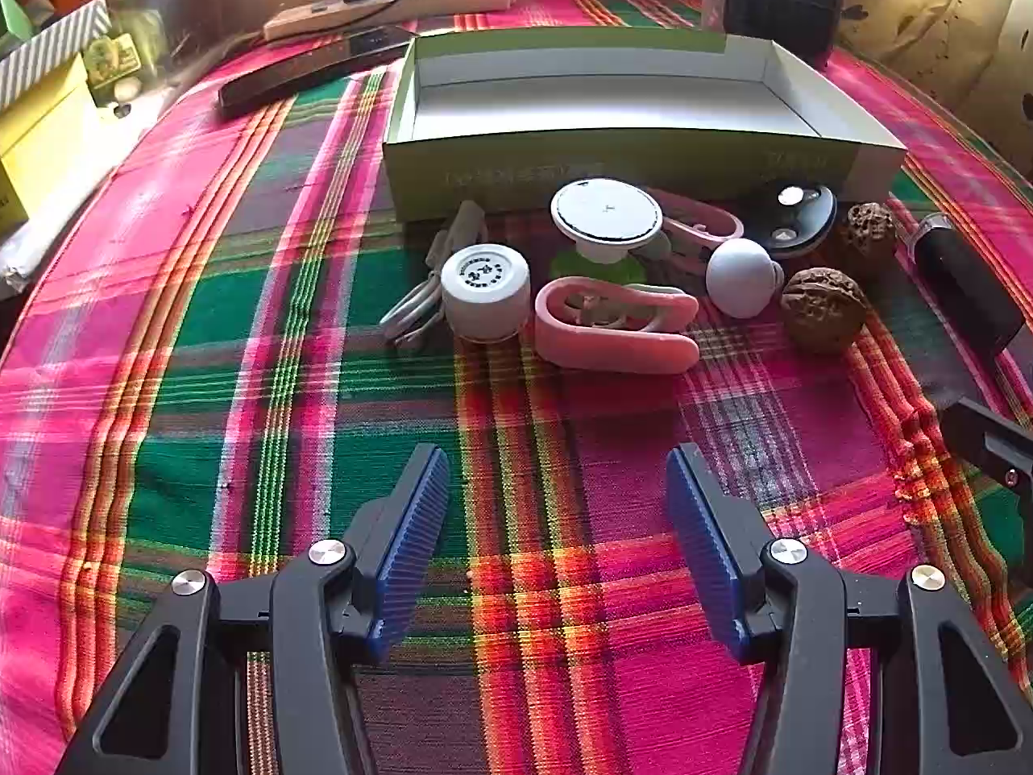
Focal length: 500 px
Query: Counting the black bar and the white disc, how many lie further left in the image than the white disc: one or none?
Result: one
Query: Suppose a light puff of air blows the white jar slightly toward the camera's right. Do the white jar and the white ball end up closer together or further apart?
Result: closer together
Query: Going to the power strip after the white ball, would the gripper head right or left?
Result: left
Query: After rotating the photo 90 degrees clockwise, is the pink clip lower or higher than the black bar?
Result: lower
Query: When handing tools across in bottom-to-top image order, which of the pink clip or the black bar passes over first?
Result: the pink clip
